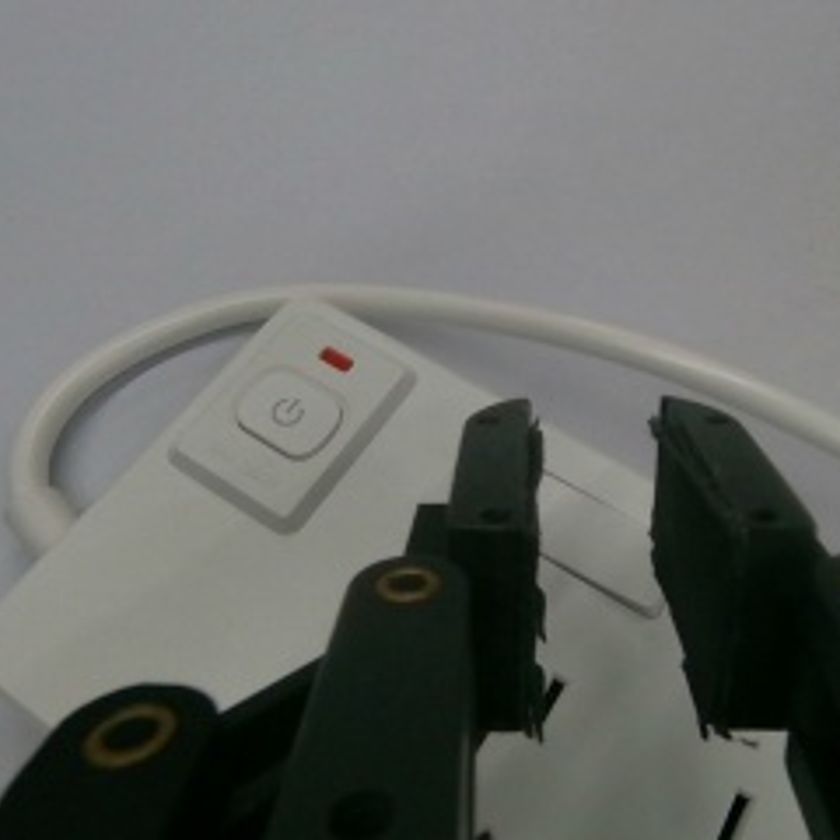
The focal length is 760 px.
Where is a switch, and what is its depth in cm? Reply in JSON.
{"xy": [288, 411], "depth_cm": 13.7}
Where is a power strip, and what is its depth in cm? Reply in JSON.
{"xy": [183, 589], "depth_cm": 12.3}
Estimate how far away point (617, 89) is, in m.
0.23
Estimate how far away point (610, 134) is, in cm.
21.5
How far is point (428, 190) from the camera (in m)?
0.20
